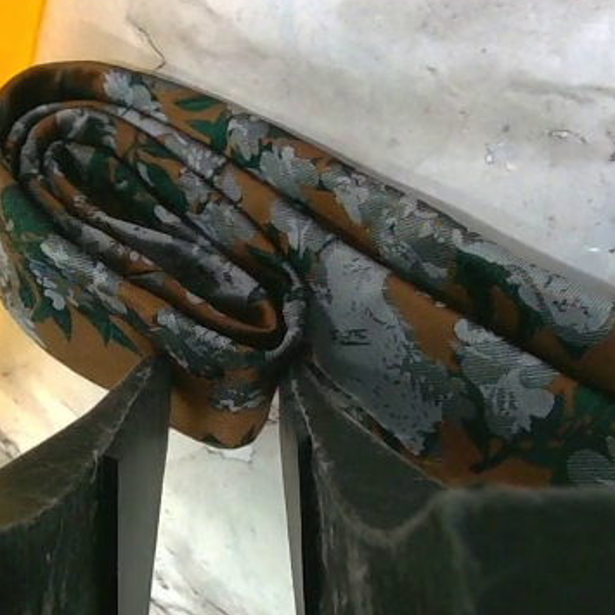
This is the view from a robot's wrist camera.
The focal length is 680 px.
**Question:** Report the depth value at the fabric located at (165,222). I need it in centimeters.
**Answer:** 16.0

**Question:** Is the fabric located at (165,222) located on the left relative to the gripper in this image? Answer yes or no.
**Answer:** Yes.

